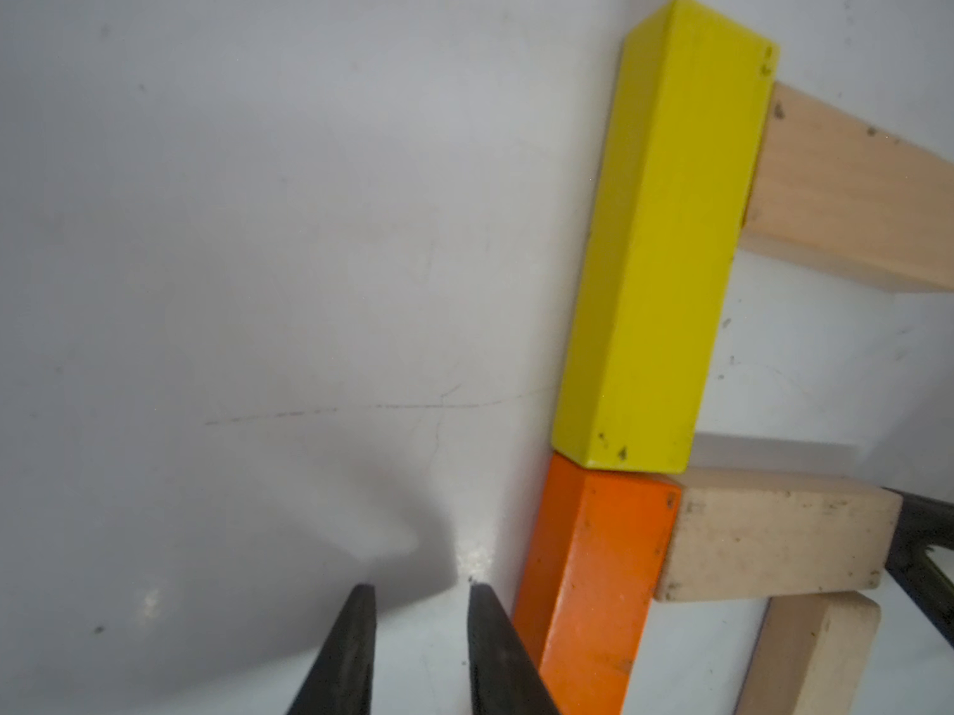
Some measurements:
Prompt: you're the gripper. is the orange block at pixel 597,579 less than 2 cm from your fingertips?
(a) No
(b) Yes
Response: a

